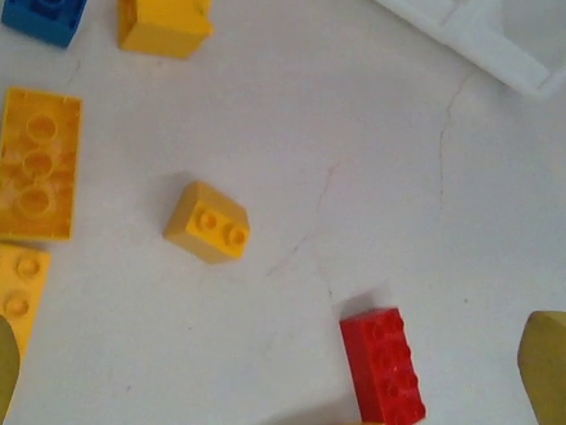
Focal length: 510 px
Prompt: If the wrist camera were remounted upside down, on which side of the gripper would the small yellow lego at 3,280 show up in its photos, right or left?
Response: right

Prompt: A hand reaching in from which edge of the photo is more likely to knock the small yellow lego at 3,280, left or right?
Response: left

